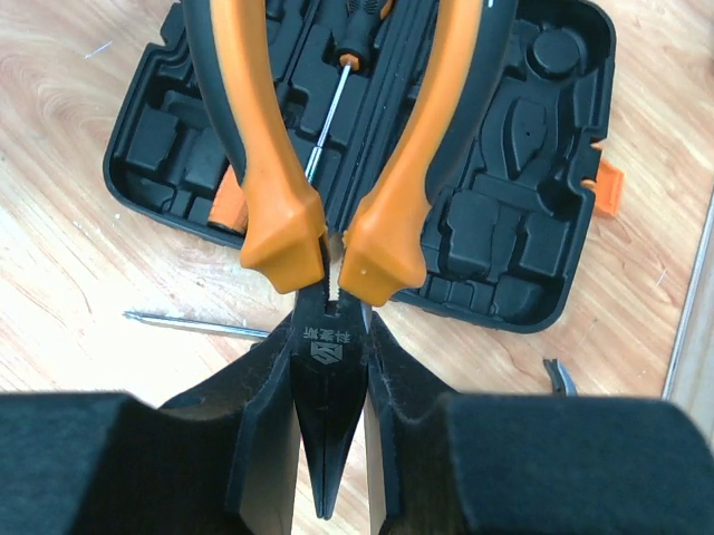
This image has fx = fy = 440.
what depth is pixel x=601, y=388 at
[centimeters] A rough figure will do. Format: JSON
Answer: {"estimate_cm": 29}
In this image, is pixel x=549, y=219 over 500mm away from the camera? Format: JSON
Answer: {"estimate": false}
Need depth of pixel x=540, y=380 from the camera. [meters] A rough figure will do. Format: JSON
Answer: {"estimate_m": 0.29}
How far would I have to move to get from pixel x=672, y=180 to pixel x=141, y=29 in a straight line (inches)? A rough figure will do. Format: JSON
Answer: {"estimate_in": 16}
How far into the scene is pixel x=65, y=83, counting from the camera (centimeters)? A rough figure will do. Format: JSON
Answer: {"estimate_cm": 29}
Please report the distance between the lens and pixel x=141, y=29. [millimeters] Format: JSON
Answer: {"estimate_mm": 308}
